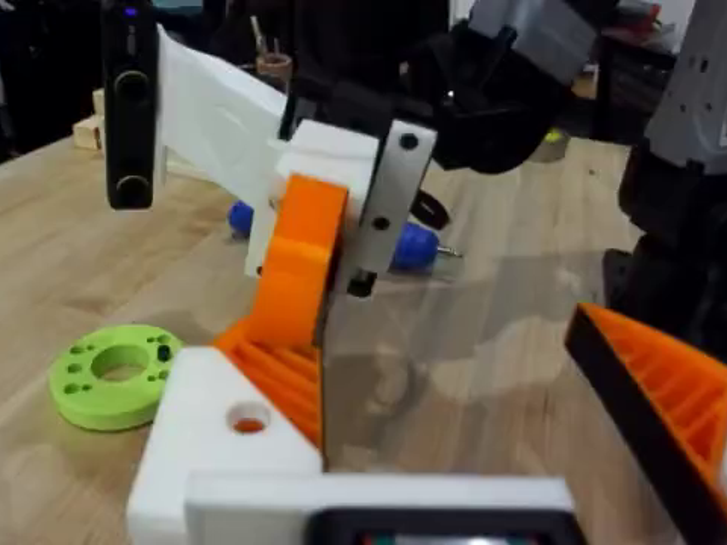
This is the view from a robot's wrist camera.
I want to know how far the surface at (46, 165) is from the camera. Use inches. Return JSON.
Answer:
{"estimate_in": 25.9}
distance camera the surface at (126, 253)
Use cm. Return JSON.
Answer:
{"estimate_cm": 51.1}
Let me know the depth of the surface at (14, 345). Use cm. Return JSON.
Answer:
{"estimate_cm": 39.1}
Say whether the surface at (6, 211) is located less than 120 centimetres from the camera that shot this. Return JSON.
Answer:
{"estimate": true}
